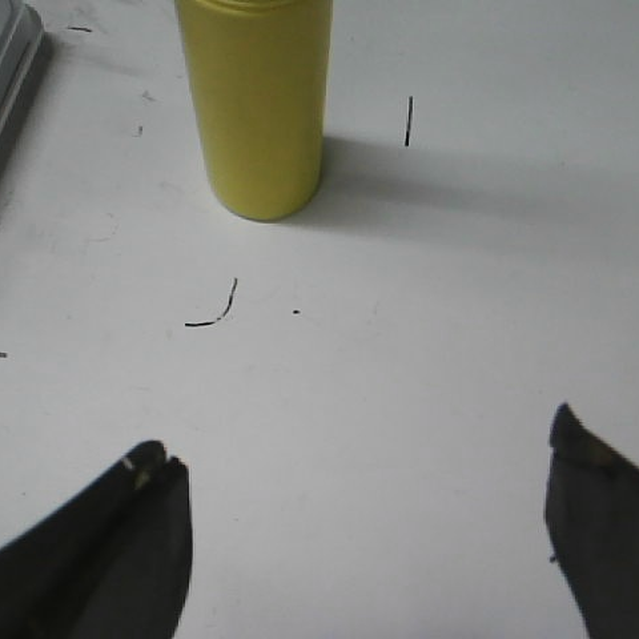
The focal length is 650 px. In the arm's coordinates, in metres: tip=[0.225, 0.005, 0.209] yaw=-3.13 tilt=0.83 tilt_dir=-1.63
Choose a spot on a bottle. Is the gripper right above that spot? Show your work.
Bottle: pixel (256, 53)
Spot straight below the gripper: (335, 577)
Error right in the picture ≈ -0.033 m
Error up in the picture ≈ 0.177 m
Picture right, in the arm's axes = (cos(yaw), sin(yaw)) = (cos(-3.13), sin(-3.13)) = (-1.000, -0.012)
Picture up, in the arm's axes = (-sin(yaw), cos(yaw)) = (0.012, -1.000)
Move = error right × picture right + error up × picture up = -0.033 × (-1.000, -0.012) + 0.177 × (0.012, -1.000) = (0.035, -0.177) m
Target = tip + move = (0.225, 0.005) + (0.035, -0.177) = (0.260, -0.172) m
Length of the move = √(0.035² + (-0.177)²) = 0.180 m
Lined up (within 0.02 m)? 0.180 ≥ 0.02, so no
